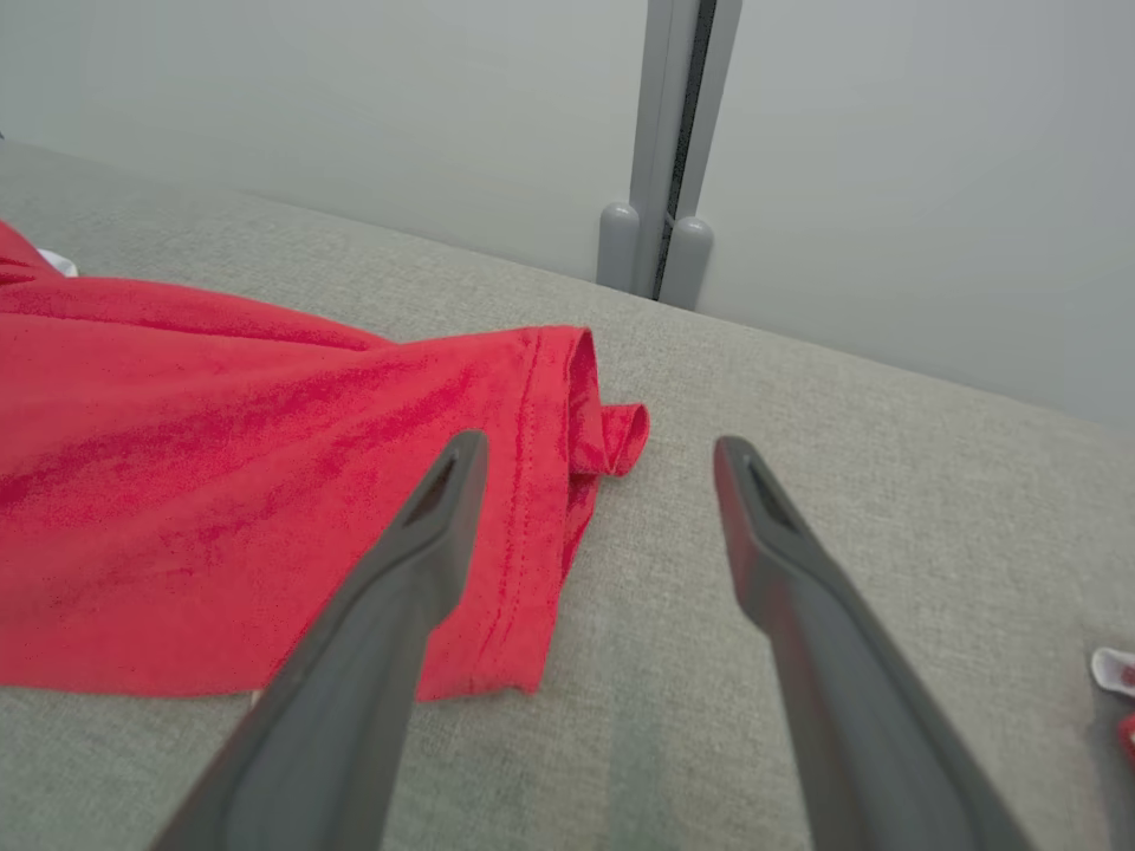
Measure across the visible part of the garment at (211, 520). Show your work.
Physical size ≈ 13.6 cm
Edge pixels: (177, 696), (254, 300)
Size in the image = √((254 - 177)² + (696 - 300)²) = 403 px
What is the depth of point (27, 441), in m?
0.169
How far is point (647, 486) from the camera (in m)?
0.212
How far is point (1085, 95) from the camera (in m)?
0.357
